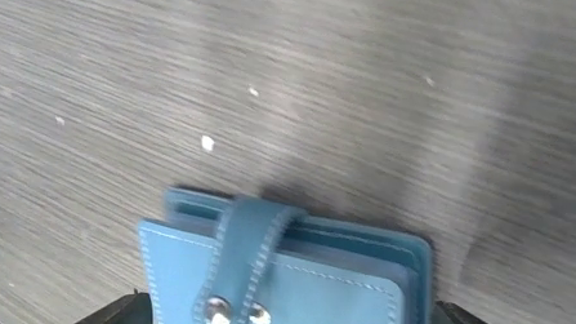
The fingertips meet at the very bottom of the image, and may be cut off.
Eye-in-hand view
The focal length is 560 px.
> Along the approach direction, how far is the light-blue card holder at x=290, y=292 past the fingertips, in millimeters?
15 millimeters
